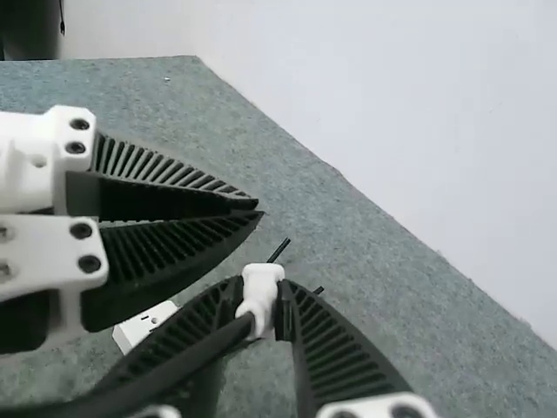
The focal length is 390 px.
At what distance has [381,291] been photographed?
0.434 m

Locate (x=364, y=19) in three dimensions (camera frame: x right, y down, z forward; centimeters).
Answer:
(9.6, -23.8, 49.4)

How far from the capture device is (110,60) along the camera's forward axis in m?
0.630

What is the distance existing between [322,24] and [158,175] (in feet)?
1.552

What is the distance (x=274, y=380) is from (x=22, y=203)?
0.864 feet

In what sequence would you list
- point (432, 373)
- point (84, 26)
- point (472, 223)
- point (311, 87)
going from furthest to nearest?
point (84, 26), point (311, 87), point (472, 223), point (432, 373)

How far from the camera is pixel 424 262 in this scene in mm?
496

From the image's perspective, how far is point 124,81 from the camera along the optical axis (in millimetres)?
597

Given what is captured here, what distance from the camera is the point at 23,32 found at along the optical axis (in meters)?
1.117

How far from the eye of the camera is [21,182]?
10.4 cm

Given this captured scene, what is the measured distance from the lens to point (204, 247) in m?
0.128

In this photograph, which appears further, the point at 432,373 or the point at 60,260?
the point at 432,373

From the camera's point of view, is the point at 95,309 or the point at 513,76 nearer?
the point at 95,309

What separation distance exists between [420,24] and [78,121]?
0.429m

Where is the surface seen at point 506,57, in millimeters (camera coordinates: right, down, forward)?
(223, -156, 402)

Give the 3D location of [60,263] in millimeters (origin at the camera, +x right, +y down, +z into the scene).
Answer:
(-57, 13, 99)

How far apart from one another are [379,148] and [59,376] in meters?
0.432

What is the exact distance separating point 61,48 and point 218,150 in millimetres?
902

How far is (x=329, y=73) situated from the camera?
55.2cm

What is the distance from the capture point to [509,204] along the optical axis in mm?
441

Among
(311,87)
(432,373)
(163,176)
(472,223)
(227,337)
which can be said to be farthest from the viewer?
(311,87)

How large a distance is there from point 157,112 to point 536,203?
48.9 centimetres
